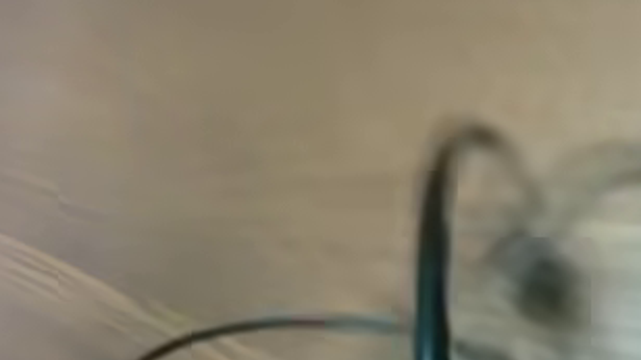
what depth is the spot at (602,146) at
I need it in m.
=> 0.253 m
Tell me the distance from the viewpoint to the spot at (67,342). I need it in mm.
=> 472 mm
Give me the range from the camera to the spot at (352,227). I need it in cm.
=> 33.1 cm
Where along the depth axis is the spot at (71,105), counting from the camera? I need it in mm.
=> 534 mm
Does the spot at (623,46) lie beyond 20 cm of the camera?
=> Yes
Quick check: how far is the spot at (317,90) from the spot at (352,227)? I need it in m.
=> 0.081 m
